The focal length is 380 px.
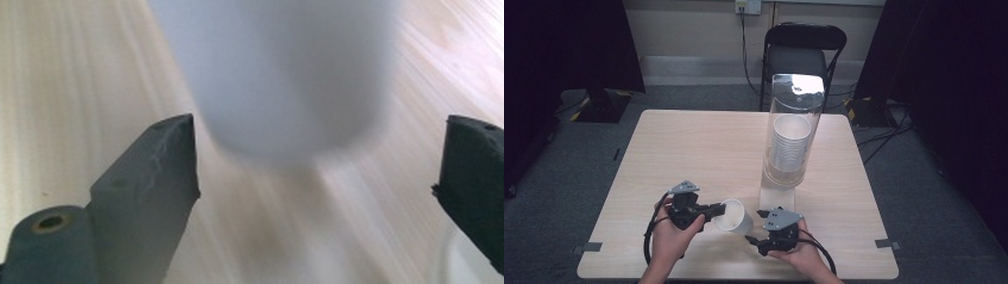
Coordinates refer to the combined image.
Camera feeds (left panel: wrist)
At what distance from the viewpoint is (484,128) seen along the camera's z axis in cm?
8.1

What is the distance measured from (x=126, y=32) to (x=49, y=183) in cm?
8.3

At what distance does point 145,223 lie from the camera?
0.069 metres

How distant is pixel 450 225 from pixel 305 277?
6.1 centimetres

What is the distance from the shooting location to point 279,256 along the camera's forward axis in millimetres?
130

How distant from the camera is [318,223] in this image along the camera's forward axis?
13.7 cm

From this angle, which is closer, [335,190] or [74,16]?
[335,190]

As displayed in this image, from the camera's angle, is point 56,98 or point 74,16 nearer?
point 56,98

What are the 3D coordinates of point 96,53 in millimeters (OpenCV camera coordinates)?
(-70, -41, 177)

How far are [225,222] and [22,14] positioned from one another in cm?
14.3

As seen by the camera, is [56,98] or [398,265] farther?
[56,98]

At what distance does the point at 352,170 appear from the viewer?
15.1 centimetres

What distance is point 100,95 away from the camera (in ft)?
0.535

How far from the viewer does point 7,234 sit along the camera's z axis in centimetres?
12.8

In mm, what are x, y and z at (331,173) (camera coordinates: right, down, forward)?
(32, 12, 150)

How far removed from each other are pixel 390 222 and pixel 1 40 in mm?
182

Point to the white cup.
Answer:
[267,19]

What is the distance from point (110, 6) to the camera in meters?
0.196
